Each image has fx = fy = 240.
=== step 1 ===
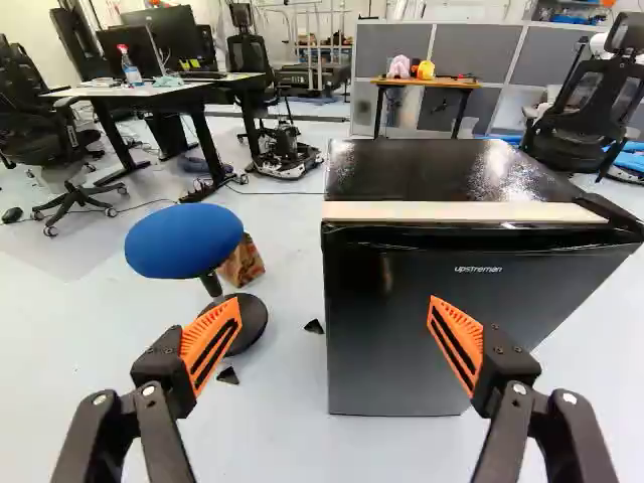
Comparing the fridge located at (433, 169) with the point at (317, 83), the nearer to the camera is the fridge located at (433, 169).
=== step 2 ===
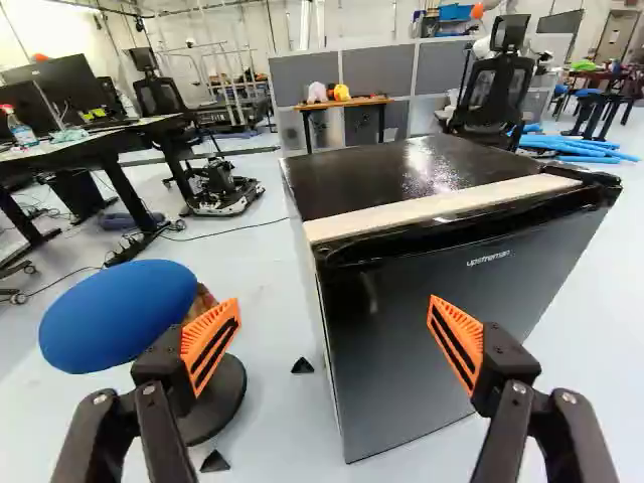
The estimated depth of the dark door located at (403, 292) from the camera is 31.9 cm.
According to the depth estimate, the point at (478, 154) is 48.5 cm from the camera.
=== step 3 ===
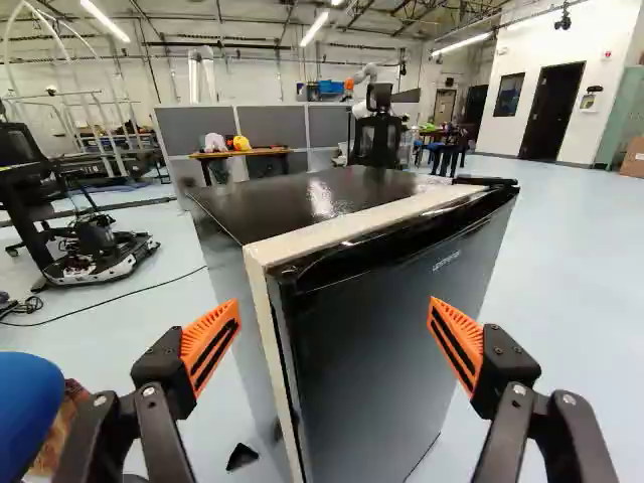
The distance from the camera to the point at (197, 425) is 80.6 cm.
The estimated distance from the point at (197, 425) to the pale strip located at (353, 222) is 94.8 cm.
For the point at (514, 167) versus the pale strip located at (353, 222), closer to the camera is the pale strip located at (353, 222).
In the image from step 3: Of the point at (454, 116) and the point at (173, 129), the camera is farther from the point at (454, 116).
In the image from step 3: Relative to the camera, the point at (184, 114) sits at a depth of 249.9 cm.
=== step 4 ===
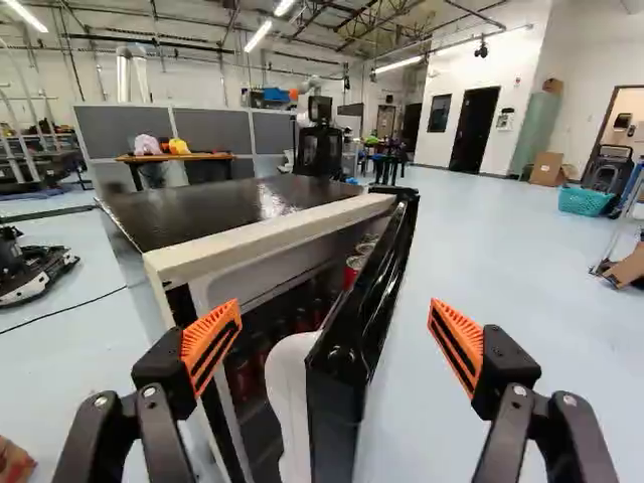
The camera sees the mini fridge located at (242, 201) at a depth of 41.3 cm.
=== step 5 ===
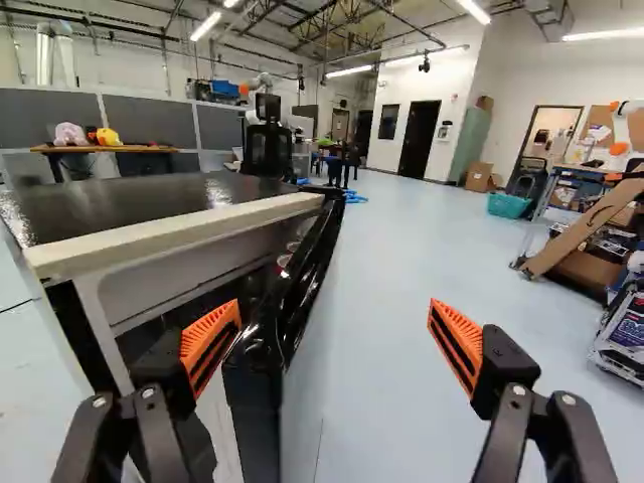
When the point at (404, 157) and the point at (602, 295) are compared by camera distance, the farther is the point at (404, 157).
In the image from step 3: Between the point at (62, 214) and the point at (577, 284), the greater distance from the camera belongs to the point at (62, 214).
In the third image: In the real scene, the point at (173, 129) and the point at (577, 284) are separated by 368.5 cm, point to point.
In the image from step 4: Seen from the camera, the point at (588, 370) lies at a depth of 104.3 cm.
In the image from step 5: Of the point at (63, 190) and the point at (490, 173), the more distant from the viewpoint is the point at (490, 173).
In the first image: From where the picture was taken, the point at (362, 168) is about 48.5 cm away.
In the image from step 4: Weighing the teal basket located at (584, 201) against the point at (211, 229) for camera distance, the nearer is the point at (211, 229).
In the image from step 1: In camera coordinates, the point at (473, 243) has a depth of 33.9 cm.
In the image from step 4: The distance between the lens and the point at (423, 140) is 711.3 cm.
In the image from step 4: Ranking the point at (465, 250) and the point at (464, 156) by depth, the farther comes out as the point at (464, 156).
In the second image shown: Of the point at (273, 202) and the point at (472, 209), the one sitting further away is the point at (273, 202).
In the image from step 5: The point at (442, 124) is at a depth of 586.7 cm.
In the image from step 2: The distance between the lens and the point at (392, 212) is 32.1 cm.
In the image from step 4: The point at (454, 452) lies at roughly 74.7 cm from the camera.
